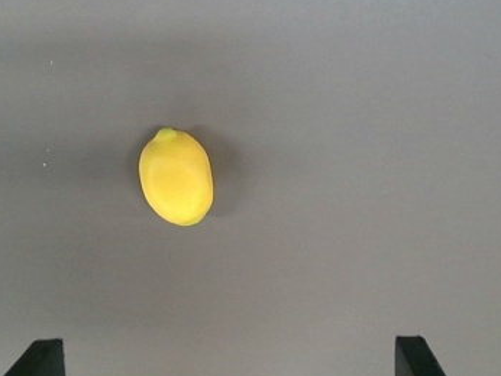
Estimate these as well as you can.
What is the separation between the fingertips and the lemon seen at column 174, row 169? Answer in a sentence. The Euclidean distance from the gripper fingertips to the lemon seen at column 174, row 169 is 12.9 inches.
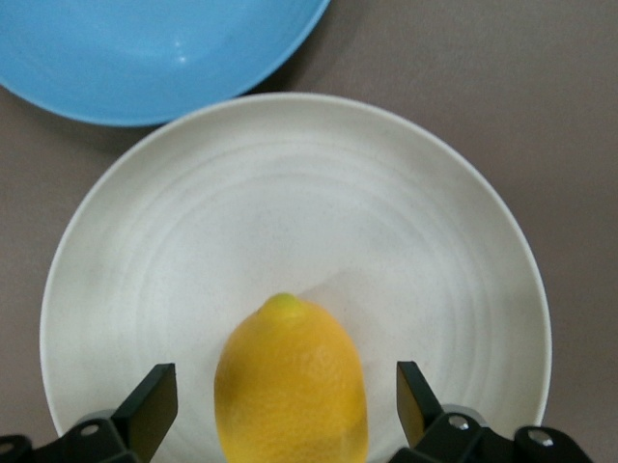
What is the separation between the fingertips and the lemon seen at column 291, row 404? Answer in a sentence. The Euclidean distance from the gripper fingertips to the lemon seen at column 291, row 404 is 1.1 inches.
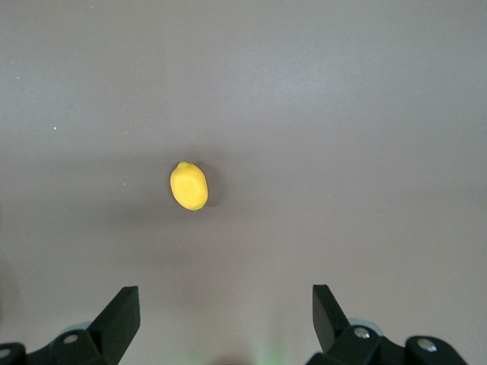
What is the separation between the fingertips and the lemon seen at column 188, row 180? Answer in a sentence. The Euclidean distance from the gripper fingertips to the lemon seen at column 188, row 180 is 14.5 inches.
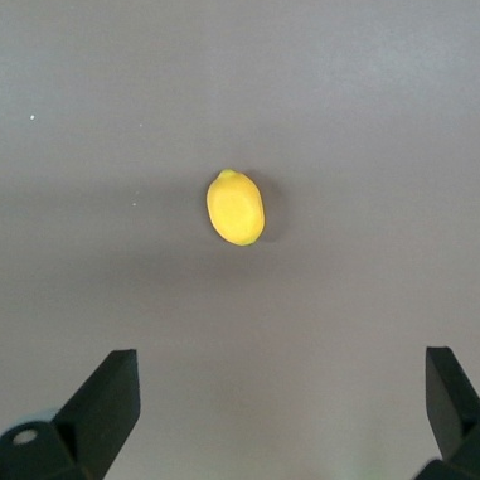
What is the separation between the fingertips and the lemon seen at column 233, row 195? Answer in a sentence. The Euclidean distance from the gripper fingertips to the lemon seen at column 233, row 195 is 15.6 inches.
